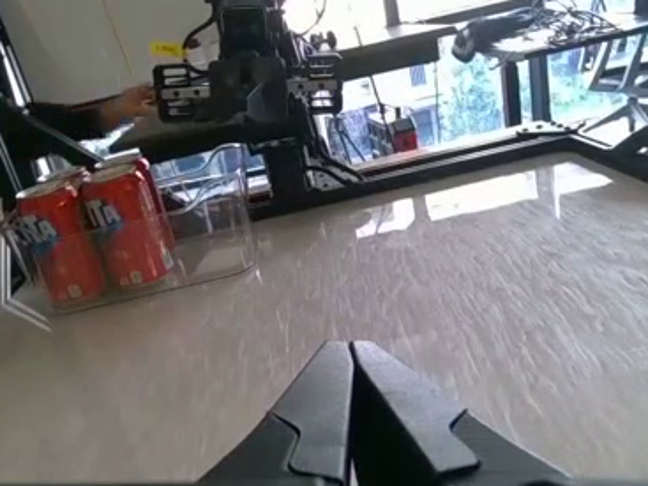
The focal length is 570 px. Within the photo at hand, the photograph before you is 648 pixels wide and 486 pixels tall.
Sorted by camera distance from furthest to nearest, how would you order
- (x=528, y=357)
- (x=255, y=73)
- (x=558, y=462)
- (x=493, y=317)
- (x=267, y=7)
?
(x=267, y=7) → (x=255, y=73) → (x=493, y=317) → (x=528, y=357) → (x=558, y=462)

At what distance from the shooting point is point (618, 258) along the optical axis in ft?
1.569

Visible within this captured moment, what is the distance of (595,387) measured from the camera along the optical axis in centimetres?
34.2

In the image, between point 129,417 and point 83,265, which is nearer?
point 129,417

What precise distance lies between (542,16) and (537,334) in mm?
2961

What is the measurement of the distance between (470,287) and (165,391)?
0.855ft

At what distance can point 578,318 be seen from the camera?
411 mm

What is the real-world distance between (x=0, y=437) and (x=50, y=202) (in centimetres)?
24.9

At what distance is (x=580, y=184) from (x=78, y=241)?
0.546 metres

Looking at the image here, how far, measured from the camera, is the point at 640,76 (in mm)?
3049

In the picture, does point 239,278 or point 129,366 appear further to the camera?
point 239,278

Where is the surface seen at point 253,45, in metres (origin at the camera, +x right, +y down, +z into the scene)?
(-0.071, -0.197, 0.577)

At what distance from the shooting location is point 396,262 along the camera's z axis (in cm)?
55.6

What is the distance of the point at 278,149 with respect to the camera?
0.741m

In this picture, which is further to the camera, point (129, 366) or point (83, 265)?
point (83, 265)

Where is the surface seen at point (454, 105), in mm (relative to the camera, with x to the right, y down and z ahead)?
(681, -721, 3074)

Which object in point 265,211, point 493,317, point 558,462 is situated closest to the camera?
point 558,462

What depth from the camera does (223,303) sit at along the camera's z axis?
1.793 feet

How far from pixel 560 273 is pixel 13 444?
441 millimetres

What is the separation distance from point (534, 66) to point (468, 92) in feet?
1.116

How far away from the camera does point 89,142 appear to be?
2.544 ft

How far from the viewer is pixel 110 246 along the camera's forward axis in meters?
0.584

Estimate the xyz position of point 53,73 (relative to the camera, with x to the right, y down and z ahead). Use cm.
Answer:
(-148.6, -93.1, 310.4)
